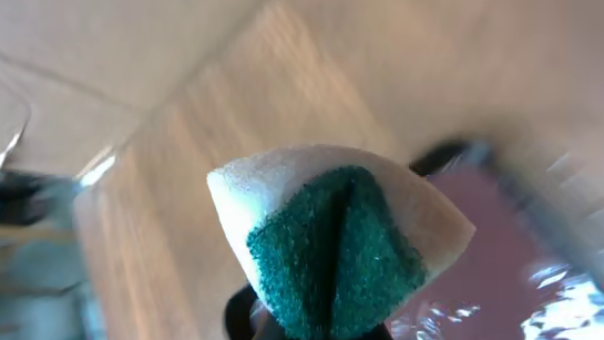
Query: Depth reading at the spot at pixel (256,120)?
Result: 40.7 cm
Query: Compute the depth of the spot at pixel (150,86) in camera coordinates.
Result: 45.5 cm
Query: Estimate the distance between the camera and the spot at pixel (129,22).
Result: 38.1 cm
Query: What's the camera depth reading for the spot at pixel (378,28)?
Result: 35.1 cm
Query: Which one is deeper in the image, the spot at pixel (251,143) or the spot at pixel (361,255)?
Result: the spot at pixel (251,143)
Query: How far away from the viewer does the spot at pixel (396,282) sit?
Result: 6.6 cm
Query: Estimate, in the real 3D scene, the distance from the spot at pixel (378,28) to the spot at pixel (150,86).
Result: 28.7 cm
